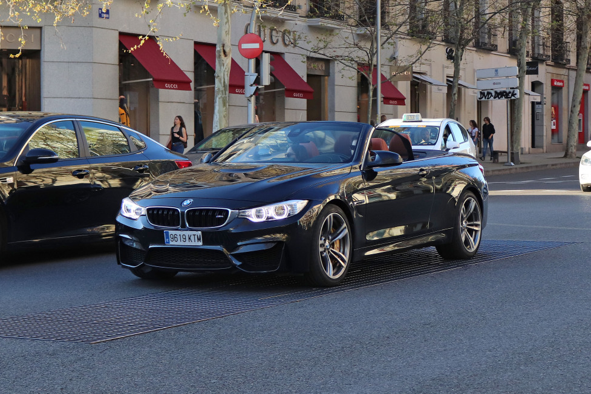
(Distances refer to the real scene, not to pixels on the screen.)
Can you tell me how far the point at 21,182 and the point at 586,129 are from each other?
54320mm

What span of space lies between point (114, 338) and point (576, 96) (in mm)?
41991

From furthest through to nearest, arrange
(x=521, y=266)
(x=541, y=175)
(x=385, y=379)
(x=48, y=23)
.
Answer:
(x=541, y=175)
(x=48, y=23)
(x=521, y=266)
(x=385, y=379)

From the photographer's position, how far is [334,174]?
28.6 ft

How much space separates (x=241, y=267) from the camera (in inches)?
316

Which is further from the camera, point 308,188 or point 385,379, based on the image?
point 308,188

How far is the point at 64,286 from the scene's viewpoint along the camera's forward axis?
8.71 meters

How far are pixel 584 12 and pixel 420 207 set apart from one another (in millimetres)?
35040

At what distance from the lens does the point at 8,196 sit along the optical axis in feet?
32.2

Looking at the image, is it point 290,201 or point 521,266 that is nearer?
point 290,201

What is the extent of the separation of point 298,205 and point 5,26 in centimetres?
1865

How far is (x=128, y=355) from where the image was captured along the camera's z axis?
5.82 metres

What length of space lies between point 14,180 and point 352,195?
3.45 m

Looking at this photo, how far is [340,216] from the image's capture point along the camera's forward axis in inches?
337

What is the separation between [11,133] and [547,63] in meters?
45.4

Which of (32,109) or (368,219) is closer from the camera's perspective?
(368,219)

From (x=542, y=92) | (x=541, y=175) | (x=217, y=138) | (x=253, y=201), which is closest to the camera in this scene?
(x=253, y=201)

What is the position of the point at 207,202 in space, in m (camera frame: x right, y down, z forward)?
(-0.70, 0.04, 8.12)

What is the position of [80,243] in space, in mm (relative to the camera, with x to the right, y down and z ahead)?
(-2232, 484, 10596)

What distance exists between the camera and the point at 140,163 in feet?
37.7

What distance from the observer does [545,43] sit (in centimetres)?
5126

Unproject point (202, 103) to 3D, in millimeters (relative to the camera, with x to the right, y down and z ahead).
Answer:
(-2722, -2757, 30023)

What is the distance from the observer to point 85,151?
10930mm
